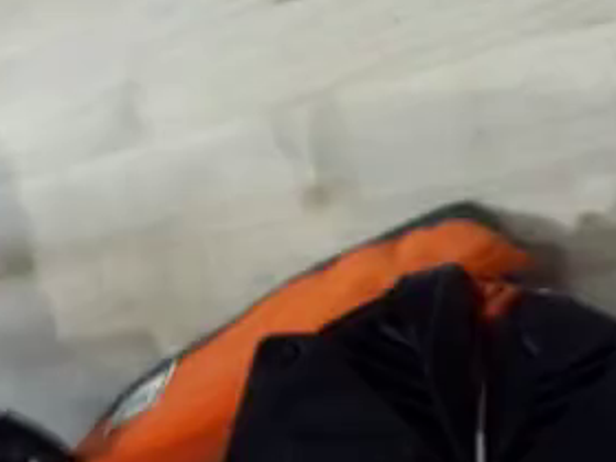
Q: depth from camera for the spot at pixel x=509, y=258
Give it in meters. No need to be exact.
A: approx. 0.28 m
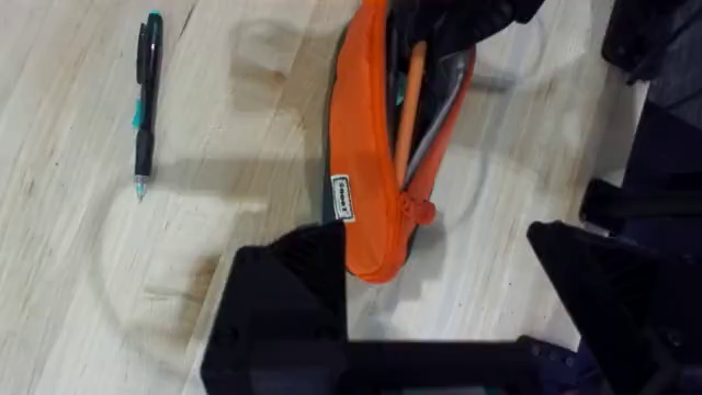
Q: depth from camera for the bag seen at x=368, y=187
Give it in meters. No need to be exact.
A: approx. 0.28 m
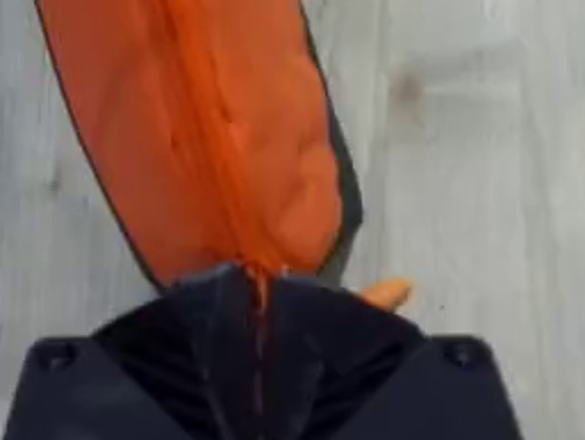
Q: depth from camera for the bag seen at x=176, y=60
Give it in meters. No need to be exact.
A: approx. 0.22 m
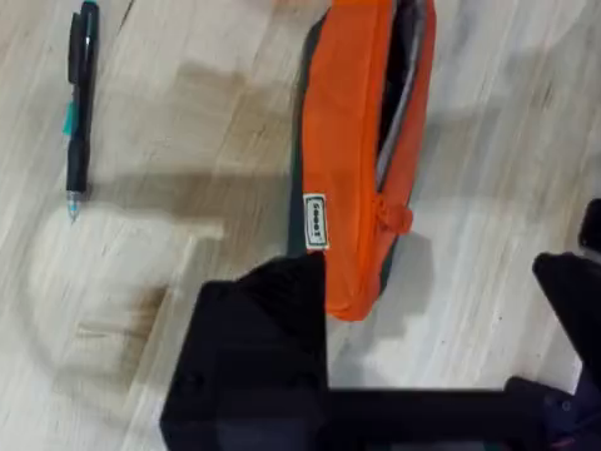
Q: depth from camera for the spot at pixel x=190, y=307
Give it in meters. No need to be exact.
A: approx. 0.33 m
